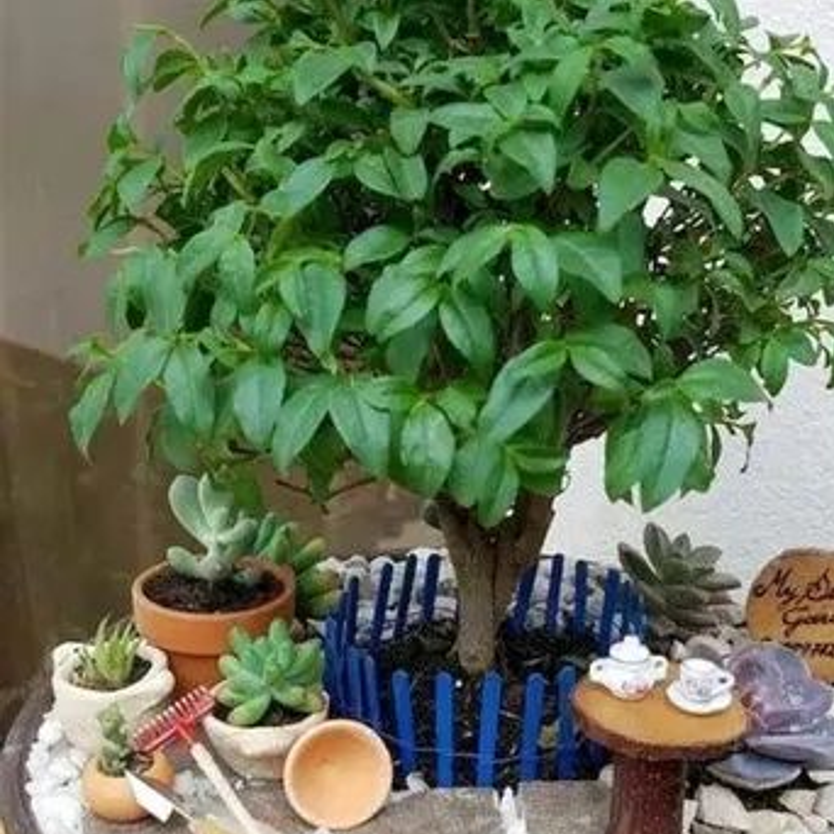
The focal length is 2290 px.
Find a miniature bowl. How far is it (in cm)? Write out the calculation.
Location: (259, 742)
Endpoints: (215, 749), (323, 723)
Size in pixels = sqrt((323 - 215)^2 + (749 - 723)^2) = 111 px
Real size: about 4.4 cm
Distance from the camera = focal length * real size / size in pixels = 2290 * 4.4 / 111 = 90.8 cm
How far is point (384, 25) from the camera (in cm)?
85.6
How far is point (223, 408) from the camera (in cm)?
84.4
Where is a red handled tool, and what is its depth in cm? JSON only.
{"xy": [213, 774], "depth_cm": 89.0}
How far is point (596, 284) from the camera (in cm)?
80.6
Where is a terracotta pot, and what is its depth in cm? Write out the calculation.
Location: (206, 630)
Endpoints: (147, 640), (293, 603)
Size in pixels = sqrt((293 - 147)^2 + (640 - 603)^2) = 151 px
Real size: about 6.4 cm
Distance from the camera = focal length * real size / size in pixels = 2290 * 6.4 / 151 = 97.1 cm
